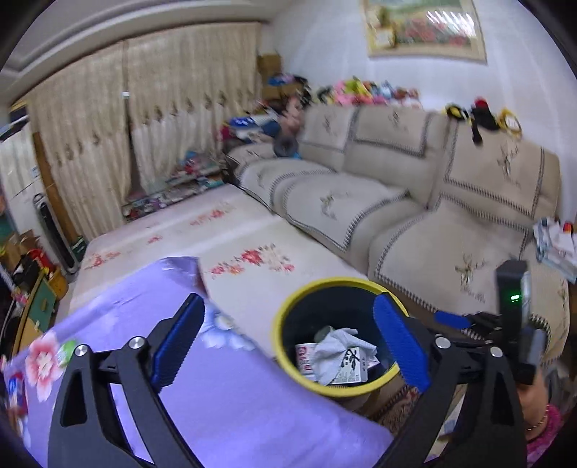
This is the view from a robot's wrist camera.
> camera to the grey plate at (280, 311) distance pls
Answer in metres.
Not visible.
